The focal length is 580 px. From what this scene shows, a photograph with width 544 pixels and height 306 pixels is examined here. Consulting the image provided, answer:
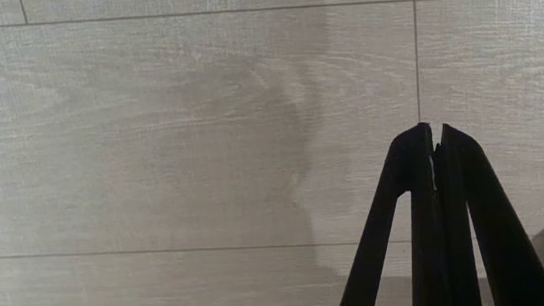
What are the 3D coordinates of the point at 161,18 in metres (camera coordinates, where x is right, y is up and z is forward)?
(-0.077, 0.099, 0.448)

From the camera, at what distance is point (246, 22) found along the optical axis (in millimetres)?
435

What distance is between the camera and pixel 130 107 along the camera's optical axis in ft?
1.574

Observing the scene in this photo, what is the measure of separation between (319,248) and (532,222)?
18.0cm

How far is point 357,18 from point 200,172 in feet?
0.587

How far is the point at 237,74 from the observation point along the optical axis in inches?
17.75

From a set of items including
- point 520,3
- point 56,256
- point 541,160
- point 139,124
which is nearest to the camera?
point 520,3

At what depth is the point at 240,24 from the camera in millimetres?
436

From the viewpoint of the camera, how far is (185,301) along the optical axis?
0.538 m

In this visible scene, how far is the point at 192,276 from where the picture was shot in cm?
52.7

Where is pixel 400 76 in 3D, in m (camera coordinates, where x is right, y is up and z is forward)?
(0.097, 0.058, 0.424)

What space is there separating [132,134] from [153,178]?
4.0 cm

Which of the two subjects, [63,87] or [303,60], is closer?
[303,60]

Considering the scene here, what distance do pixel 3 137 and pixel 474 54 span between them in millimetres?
380

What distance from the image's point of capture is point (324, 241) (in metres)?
0.488

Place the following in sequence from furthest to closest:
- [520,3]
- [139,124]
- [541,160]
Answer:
[139,124]
[541,160]
[520,3]

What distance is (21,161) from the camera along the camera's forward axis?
51.9 centimetres

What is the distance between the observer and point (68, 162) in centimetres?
51.0

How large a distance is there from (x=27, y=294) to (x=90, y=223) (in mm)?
105

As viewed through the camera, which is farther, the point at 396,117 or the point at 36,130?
the point at 36,130

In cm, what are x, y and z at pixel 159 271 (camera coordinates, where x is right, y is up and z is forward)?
(-9.5, -10.4, 53.2)

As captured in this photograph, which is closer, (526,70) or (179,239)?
(526,70)
